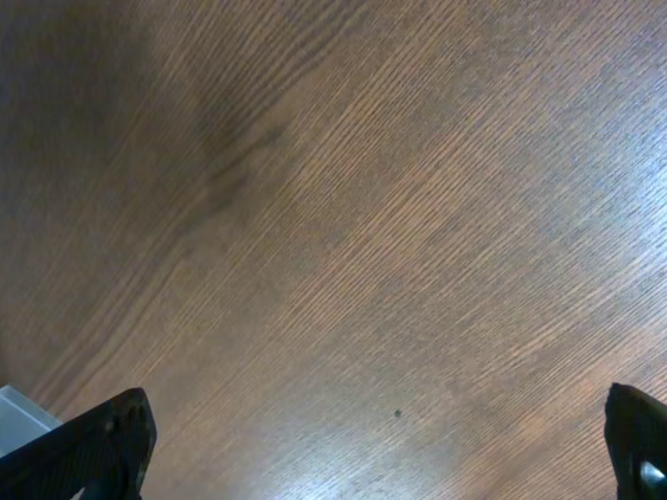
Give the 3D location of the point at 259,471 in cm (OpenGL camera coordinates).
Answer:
(-5.3, -16.1, -33.1)

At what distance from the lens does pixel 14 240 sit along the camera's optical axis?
321 millimetres

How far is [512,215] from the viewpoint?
0.23m

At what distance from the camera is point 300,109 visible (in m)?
0.24

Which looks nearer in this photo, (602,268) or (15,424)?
(602,268)

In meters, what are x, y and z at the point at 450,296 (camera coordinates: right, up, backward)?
(0.067, -0.026, -0.251)

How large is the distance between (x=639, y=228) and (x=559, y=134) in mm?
64

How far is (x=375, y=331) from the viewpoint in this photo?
0.27 m

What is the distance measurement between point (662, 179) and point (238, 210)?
0.22 metres

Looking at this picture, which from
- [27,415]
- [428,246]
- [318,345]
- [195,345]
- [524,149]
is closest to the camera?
[524,149]

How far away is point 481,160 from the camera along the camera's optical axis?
8.84 inches

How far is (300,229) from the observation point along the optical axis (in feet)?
0.86

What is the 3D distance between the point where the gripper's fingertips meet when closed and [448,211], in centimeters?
16.2

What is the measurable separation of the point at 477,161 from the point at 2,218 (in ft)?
1.02

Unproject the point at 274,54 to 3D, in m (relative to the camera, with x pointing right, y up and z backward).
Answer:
(-0.030, 0.101, -0.236)

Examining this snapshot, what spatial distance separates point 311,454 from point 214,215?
17.6cm

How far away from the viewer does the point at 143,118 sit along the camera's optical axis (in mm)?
267

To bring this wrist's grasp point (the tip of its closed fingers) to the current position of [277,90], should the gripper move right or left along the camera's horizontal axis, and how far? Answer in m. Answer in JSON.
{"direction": "left", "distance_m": 0.037}

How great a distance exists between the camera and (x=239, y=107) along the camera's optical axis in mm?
250

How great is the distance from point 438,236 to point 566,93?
0.09 meters

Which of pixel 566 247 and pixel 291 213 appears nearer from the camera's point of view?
pixel 566 247

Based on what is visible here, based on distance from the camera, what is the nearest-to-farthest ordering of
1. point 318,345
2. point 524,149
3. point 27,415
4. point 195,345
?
1. point 524,149
2. point 318,345
3. point 195,345
4. point 27,415

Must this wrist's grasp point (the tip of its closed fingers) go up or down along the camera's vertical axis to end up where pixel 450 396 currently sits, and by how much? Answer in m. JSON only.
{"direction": "down", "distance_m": 0.055}

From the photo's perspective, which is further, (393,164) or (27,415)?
(27,415)

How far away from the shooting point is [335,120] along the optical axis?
0.24m

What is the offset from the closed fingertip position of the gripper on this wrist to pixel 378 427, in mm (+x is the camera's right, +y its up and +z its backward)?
(23, -81, -197)

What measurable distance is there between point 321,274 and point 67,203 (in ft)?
0.56
